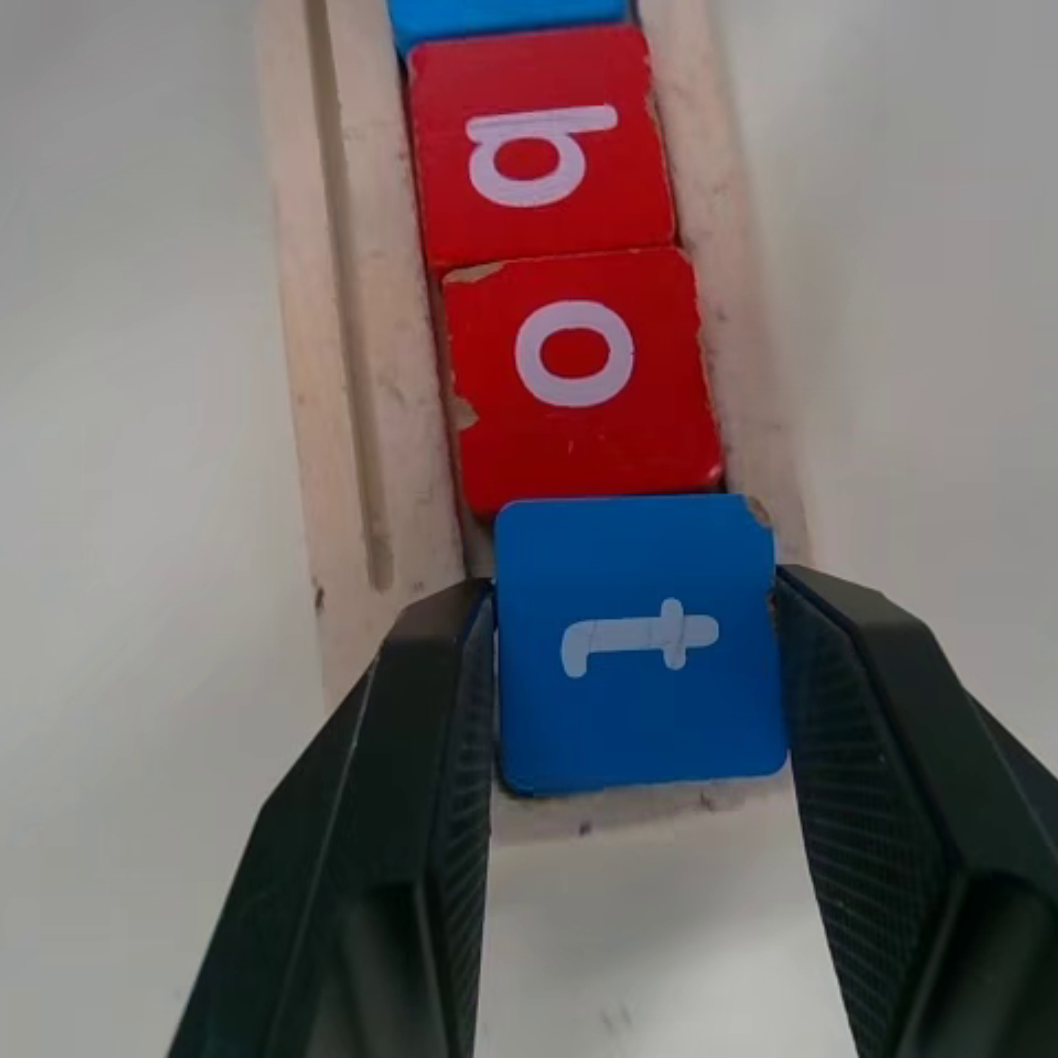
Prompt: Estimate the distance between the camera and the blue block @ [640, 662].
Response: ~93 millimetres

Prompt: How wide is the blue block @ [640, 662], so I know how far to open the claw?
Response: ~30 millimetres

